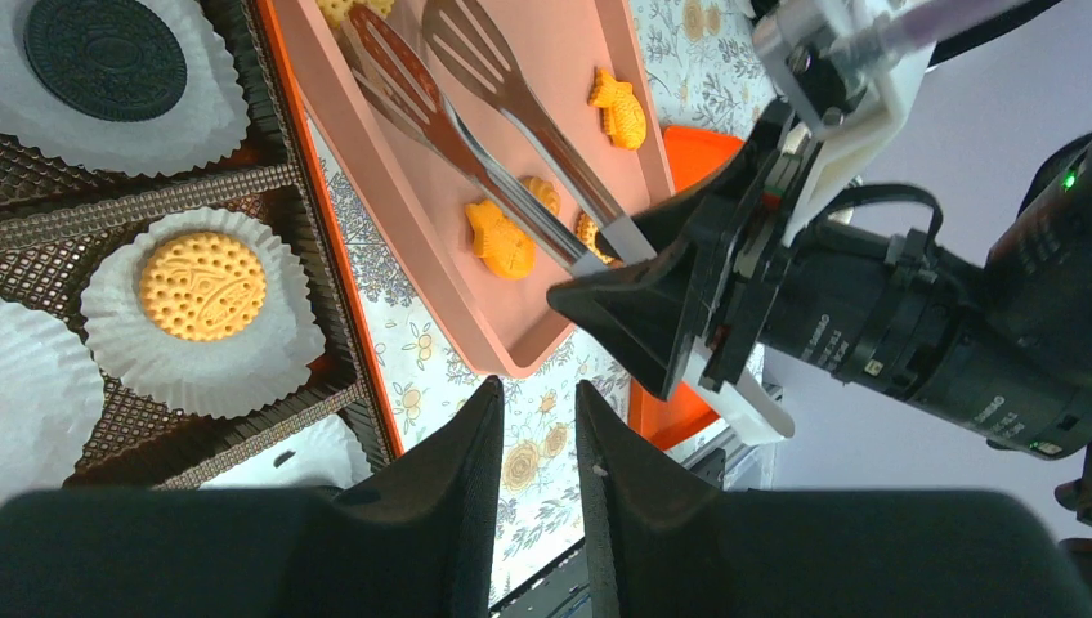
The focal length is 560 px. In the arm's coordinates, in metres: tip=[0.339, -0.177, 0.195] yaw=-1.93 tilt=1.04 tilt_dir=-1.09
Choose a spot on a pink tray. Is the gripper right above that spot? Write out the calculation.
Pink tray: pixel (571, 37)
Spot straight below the gripper: (270, 310)
Error right in the image ≈ 0.205 m
Error up in the image ≈ 0.165 m
Image right, in the arm's axes = (cos(yaw), sin(yaw)) = (cos(-1.93), sin(-1.93)) = (-0.352, -0.936)
Image up, in the arm's axes = (-sin(yaw), cos(yaw)) = (0.936, -0.352)
Move = error right · image right + error up · image up = 0.205 · (-0.352, -0.936) + 0.165 · (0.936, -0.352) = (0.082, -0.250) m
Target = tip + move = (0.339, -0.177) + (0.082, -0.250) = (0.421, -0.427) m
Length of the move = √(0.082² + (-0.250)²) = 0.263 m
Lined up (within 0.02 m)? 0.263 ≥ 0.02, so no
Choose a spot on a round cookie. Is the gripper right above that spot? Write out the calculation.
Round cookie: pixel (202, 277)
Spot straight below the gripper: (270, 310)
Error right in the image ≈ -0.029 m
Error up in the image ≈ 0.019 m
Image right, in the arm's axes = (cos(yaw), sin(yaw)) = (cos(-1.93), sin(-1.93)) = (-0.352, -0.936)
Image up, in the arm's axes = (-sin(yaw), cos(yaw)) = (0.936, -0.352)
Move = error right · image right + error up · image up = -0.029 · (-0.352, -0.936) + 0.019 · (0.936, -0.352) = (0.028, 0.020) m
Target = tip + move = (0.339, -0.177) + (0.028, 0.020) = (0.367, -0.157) m
Length of the move = √(0.028² + 0.020²) = 0.034 m
Lined up (within 0.02 m)? 0.034 ≥ 0.02, so no
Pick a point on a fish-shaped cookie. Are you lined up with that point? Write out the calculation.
Fish-shaped cookie: pixel (612, 97)
Spot straight below the gripper: (270, 310)
Error right in the image ≈ 0.239 m
Error up in the image ≈ 0.129 m
Image right, in the arm's axes = (cos(yaw), sin(yaw)) = (cos(-1.93), sin(-1.93)) = (-0.352, -0.936)
Image up, in the arm's axes = (-sin(yaw), cos(yaw)) = (0.936, -0.352)
Move = error right · image right + error up · image up = 0.239 · (-0.352, -0.936) + 0.129 · (0.936, -0.352) = (0.037, -0.269) m
Target = tip + move = (0.339, -0.177) + (0.037, -0.269) = (0.376, -0.446) m
Length of the move = √(0.037² + (-0.269)²) = 0.272 m
Lined up (within 0.02 m)? 0.272 ≥ 0.02, so no
